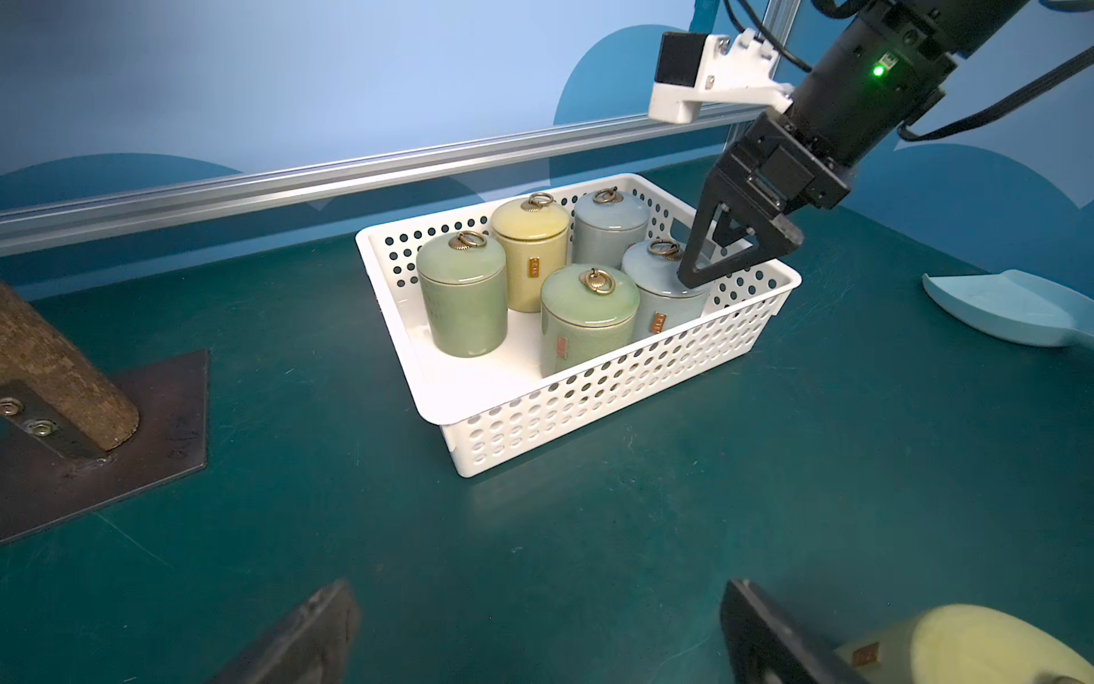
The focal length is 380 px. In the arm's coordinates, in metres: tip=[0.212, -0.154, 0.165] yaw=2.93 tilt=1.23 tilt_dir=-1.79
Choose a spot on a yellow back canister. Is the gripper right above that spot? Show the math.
Yellow back canister: at (531, 260)
Spot straight below the gripper: below the image
Gap right in the image ~ -0.007 m
Gap up in the image ~ 0.304 m
Image right, in the arm's axes = (cos(yaw), sin(yaw)) = (cos(2.93), sin(2.93)) = (-0.978, 0.210)
Image up, in the arm's axes = (-sin(yaw), cos(yaw)) = (-0.210, -0.978)
Move = gap right * image right + gap up * image up = -0.007 * (-0.978, 0.210) + 0.304 * (-0.210, -0.978) = (-0.057, -0.299) m
New position = tip + move = (0.212, -0.154) + (-0.057, -0.299) = (0.155, -0.453) m
Length of the move = sqrt((-0.057)**2 + (-0.299)**2) = 0.304 m
Lined up (within 0.02 m)? 0.304 >= 0.02, so no
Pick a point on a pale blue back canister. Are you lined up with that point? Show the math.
Pale blue back canister: at (611, 229)
Spot straight below the gripper: below the image
Gap right in the image ~ 0.071 m
Gap up in the image ~ 0.324 m
Image right, in the arm's axes = (cos(yaw), sin(yaw)) = (cos(2.93), sin(2.93)) = (-0.978, 0.210)
Image up, in the arm's axes = (-sin(yaw), cos(yaw)) = (-0.210, -0.978)
Move = gap right * image right + gap up * image up = 0.071 * (-0.978, 0.210) + 0.324 * (-0.210, -0.978) = (-0.137, -0.302) m
New position = tip + move = (0.212, -0.154) + (-0.137, -0.302) = (0.075, -0.456) m
Length of the move = sqrt((-0.137)**2 + (-0.302)**2) = 0.332 m
Lined up (within 0.02 m)? 0.332 >= 0.02, so no
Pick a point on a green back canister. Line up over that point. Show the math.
Green back canister: at (462, 303)
Spot straight below the gripper: below the image
Gap right in the image ~ -0.064 m
Gap up in the image ~ 0.237 m
Image right, in the arm's axes = (cos(yaw), sin(yaw)) = (cos(2.93), sin(2.93)) = (-0.978, 0.210)
Image up, in the arm's axes = (-sin(yaw), cos(yaw)) = (-0.210, -0.978)
Move = gap right * image right + gap up * image up = -0.064 * (-0.978, 0.210) + 0.237 * (-0.210, -0.978) = (0.013, -0.245) m
New position = tip + move = (0.212, -0.154) + (0.013, -0.245) = (0.225, -0.399) m
Length of the move = sqrt(0.013**2 + (-0.245)**2) = 0.245 m
Lined up to begin with (within 0.02 m)? 0.245 >= 0.02, so no
